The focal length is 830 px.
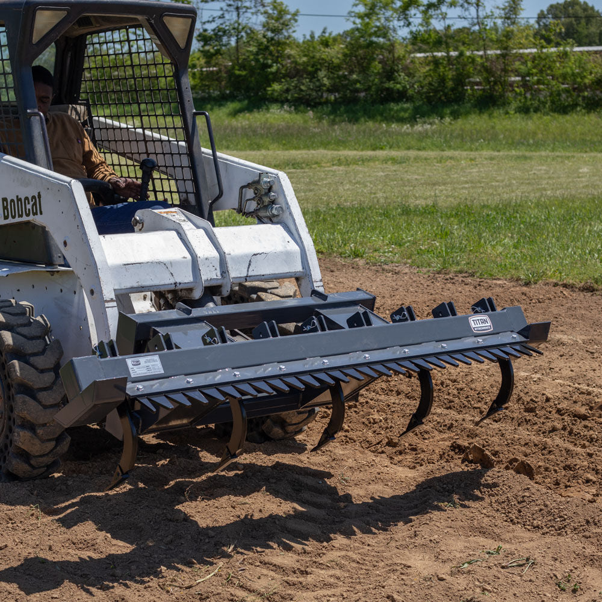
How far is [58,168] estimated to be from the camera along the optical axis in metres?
5.08

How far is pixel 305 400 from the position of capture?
13.5 feet

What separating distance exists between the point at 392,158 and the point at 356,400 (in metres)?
18.9

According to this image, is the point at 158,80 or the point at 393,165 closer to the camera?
the point at 158,80

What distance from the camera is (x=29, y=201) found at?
4320 mm

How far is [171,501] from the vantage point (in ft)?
13.1

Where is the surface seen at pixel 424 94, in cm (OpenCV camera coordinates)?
(509, -851, 3431)

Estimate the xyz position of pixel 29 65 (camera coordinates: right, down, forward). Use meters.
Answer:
(-1.44, -1.25, 4.43)

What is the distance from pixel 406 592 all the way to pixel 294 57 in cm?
3732

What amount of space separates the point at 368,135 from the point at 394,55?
34.1 feet

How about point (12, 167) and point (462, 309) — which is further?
point (462, 309)

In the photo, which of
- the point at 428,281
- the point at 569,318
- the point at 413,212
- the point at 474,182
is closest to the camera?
the point at 569,318

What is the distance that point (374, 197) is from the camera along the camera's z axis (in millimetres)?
15258

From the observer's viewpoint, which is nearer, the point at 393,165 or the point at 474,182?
the point at 474,182

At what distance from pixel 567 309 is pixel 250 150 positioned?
1929 centimetres

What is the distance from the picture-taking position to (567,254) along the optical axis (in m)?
9.01

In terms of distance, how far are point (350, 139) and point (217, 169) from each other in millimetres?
22548

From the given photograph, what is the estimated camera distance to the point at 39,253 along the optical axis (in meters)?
4.42

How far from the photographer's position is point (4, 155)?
4504mm

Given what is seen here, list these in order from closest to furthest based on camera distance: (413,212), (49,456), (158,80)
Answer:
(49,456)
(158,80)
(413,212)

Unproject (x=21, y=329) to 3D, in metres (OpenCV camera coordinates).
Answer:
(-1.34, 0.14, 4.01)

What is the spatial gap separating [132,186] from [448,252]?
16.6ft

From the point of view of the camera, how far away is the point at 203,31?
43188mm
